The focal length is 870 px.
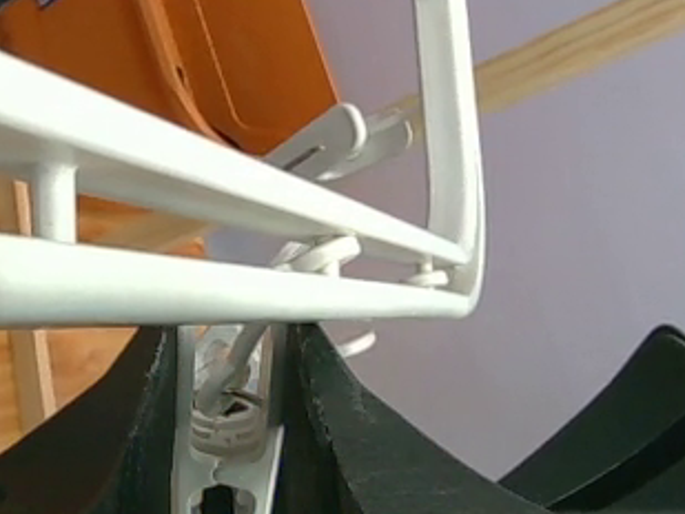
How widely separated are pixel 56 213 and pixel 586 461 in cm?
16.7

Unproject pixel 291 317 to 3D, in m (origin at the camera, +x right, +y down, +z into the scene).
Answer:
(-0.008, 0.009, 0.127)

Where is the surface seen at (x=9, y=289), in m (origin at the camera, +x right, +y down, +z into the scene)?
(-0.030, 0.003, 0.075)

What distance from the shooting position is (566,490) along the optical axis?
21.3 cm

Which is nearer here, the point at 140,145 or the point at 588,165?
the point at 140,145

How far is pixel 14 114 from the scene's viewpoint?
0.229 ft

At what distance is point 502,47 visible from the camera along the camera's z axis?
78.9 cm

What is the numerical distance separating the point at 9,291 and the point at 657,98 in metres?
0.73

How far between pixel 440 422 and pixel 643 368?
1.999 ft

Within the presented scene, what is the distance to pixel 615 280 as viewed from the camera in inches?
29.72

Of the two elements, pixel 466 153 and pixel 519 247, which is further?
pixel 519 247

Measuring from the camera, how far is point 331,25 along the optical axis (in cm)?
85.6

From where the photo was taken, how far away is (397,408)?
2.748 feet

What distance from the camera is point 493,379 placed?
800 mm

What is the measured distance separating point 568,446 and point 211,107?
679mm

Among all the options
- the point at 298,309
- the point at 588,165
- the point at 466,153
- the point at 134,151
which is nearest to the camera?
the point at 134,151

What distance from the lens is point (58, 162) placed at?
0.269 feet
